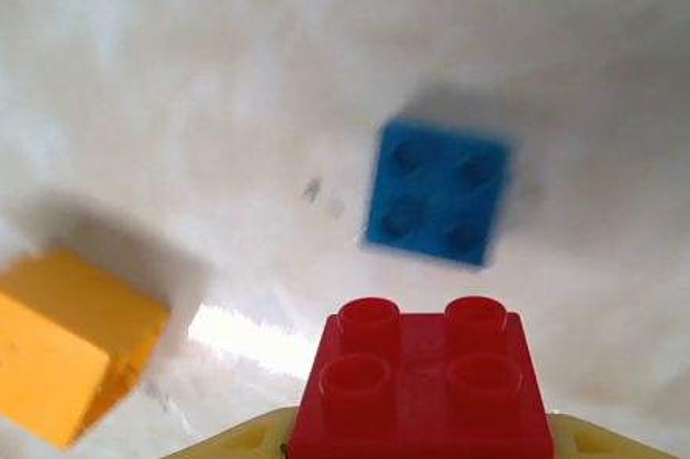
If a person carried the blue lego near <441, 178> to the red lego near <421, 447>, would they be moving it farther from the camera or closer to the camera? Closer.
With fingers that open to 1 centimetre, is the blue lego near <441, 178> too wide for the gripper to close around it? Yes.
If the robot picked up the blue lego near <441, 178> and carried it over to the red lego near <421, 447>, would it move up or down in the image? Down.
